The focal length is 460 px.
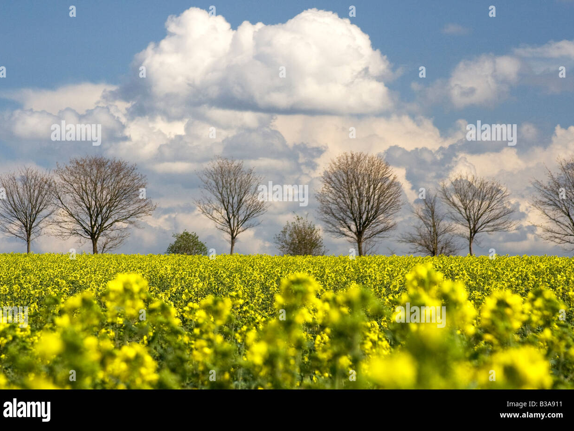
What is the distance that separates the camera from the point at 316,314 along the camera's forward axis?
682 centimetres

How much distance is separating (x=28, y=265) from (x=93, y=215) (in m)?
20.6

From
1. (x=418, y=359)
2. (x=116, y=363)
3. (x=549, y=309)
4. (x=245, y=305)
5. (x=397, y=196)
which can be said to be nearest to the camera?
(x=418, y=359)

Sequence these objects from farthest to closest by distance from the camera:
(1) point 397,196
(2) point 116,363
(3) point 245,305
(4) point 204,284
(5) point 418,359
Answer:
(1) point 397,196 → (4) point 204,284 → (3) point 245,305 → (2) point 116,363 → (5) point 418,359

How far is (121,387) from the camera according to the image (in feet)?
9.79

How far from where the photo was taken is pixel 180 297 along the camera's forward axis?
437 inches

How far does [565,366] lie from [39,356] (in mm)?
4538

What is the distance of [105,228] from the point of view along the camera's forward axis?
39.7 m

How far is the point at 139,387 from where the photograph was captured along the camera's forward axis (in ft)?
9.45

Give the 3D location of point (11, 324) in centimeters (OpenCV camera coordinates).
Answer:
(-246, 97, 412)

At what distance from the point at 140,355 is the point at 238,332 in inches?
96.3

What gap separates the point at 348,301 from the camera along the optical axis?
9.59 feet

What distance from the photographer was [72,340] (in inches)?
86.1

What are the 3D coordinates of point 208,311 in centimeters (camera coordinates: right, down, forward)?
(-66, 80, 390)

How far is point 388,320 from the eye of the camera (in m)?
7.10

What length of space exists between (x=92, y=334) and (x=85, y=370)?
3154 mm

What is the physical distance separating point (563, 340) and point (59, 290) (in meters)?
11.0

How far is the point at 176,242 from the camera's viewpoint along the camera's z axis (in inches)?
1595

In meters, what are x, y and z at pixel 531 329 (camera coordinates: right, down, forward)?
(3.81, 1.78, 7.29)

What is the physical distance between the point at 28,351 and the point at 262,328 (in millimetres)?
1893
